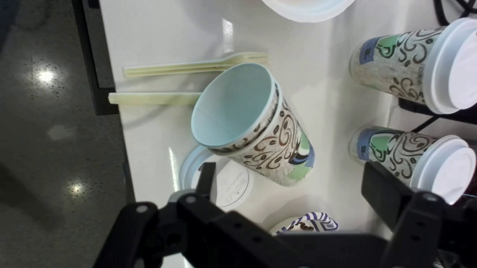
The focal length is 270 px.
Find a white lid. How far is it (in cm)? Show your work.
Pixel: (449, 89)
Endpoints: (449, 25), (449, 113)
Apparent size = 113 − 25 = 88 px
Actual size ≈ 8.6 cm
Distance = focal length × actual size ÷ apparent size = 270 × 8.6 ÷ 88 = 26.4 cm
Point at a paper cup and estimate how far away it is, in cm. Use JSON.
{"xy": [416, 64], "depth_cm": 27.1}
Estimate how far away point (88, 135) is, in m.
1.05
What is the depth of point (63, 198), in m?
1.08
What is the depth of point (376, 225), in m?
0.51
